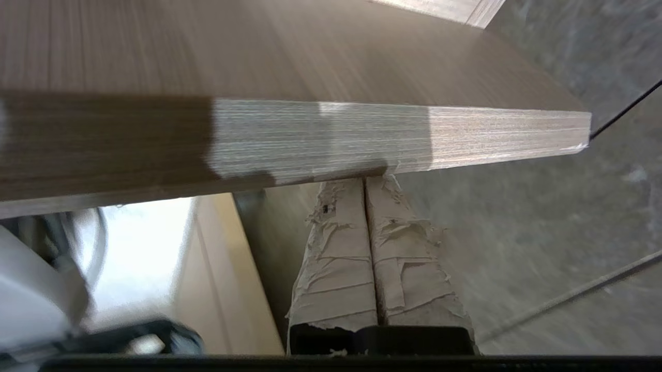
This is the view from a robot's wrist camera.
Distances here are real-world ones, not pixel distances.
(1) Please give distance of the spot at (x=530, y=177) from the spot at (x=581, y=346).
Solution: 6.5 in.
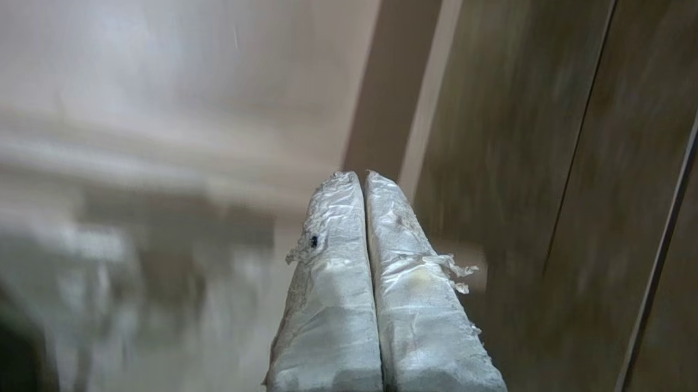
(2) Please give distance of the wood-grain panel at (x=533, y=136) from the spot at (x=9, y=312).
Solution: 26.7 in.
